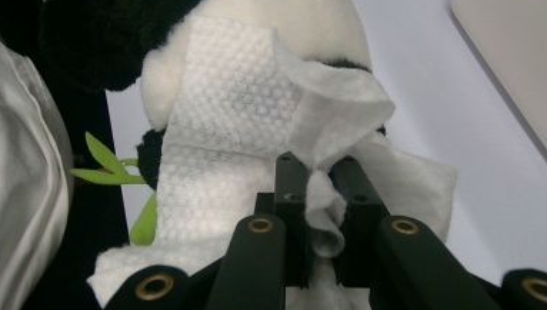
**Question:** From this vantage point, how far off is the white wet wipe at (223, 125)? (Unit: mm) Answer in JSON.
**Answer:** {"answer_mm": 100}

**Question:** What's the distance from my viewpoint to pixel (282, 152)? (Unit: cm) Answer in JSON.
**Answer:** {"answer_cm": 10.6}

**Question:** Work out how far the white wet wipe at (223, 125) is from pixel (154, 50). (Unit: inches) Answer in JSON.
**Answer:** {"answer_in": 2.0}

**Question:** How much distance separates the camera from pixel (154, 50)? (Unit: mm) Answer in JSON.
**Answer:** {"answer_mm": 123}

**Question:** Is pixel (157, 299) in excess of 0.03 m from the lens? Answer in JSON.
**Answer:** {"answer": true}

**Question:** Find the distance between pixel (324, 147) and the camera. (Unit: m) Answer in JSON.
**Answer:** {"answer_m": 0.098}

